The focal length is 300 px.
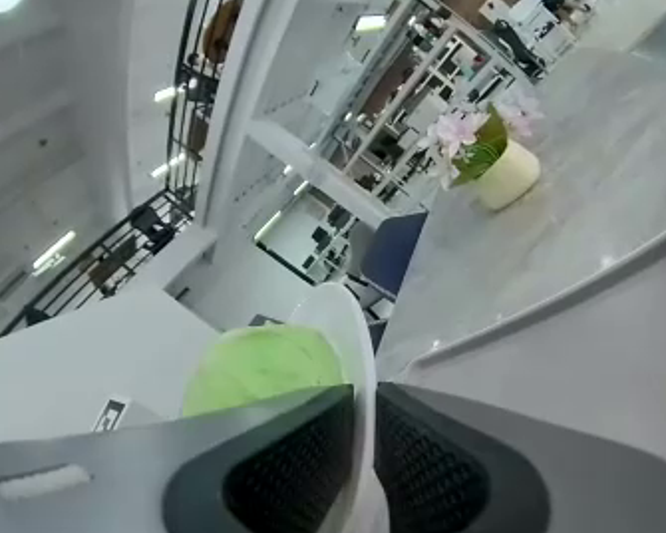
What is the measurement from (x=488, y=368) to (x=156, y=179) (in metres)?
6.681

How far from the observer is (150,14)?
3219 millimetres

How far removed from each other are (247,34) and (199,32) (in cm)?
107.6

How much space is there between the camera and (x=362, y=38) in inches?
145.13

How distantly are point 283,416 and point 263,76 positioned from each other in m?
3.504

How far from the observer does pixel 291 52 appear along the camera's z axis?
2900 mm

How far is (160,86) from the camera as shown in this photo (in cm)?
440.7

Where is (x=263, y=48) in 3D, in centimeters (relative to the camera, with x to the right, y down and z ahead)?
(-75.3, -216.5, 257.9)

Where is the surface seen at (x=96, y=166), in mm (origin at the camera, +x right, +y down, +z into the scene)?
(-4365, -1721, 4644)

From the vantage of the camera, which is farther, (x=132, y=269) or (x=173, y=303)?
(x=132, y=269)

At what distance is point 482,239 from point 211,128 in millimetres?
3969

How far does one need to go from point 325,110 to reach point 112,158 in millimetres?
4308

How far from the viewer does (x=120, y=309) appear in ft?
8.380

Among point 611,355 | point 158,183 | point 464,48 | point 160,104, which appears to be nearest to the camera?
point 611,355

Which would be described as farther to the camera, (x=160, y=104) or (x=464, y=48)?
(x=160, y=104)

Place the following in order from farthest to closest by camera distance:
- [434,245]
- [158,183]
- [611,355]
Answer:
[158,183], [434,245], [611,355]

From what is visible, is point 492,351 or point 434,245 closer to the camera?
point 492,351

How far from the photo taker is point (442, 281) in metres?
0.531

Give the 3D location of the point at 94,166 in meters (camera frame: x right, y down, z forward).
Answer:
(-4.407, -1.721, 4.636)

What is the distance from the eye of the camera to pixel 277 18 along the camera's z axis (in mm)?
2306

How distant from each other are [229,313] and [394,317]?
5.145 m

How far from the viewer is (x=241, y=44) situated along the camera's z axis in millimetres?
2536

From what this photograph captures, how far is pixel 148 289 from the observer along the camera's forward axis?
2.871 metres
